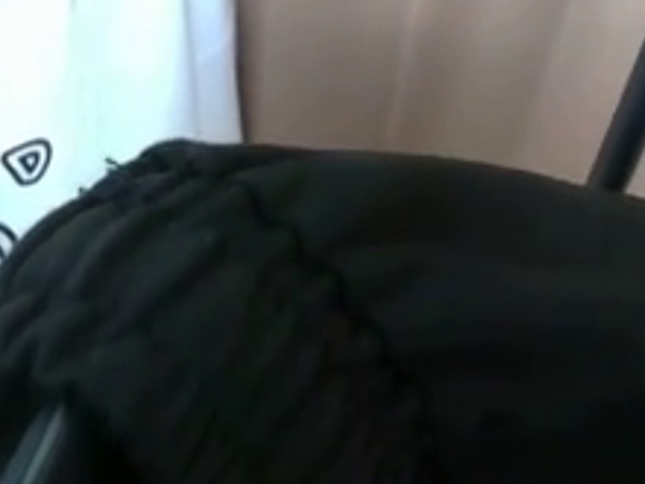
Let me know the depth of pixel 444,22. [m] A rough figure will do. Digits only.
0.71
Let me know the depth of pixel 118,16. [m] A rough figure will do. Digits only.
0.61
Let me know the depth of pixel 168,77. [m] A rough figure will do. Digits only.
0.66
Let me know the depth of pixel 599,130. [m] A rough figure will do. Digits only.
0.67
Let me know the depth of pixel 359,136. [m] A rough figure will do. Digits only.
0.79
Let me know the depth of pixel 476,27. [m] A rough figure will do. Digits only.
0.69
